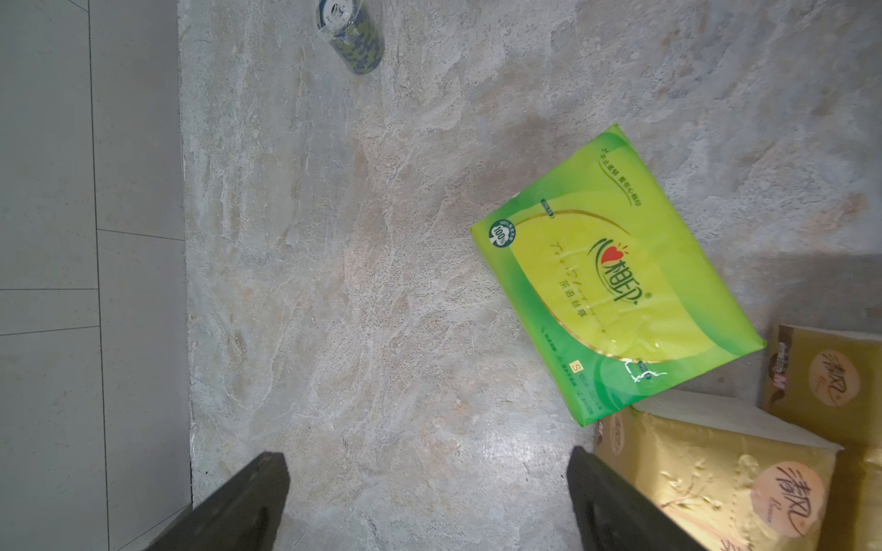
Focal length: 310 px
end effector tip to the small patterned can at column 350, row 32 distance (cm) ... 27.4
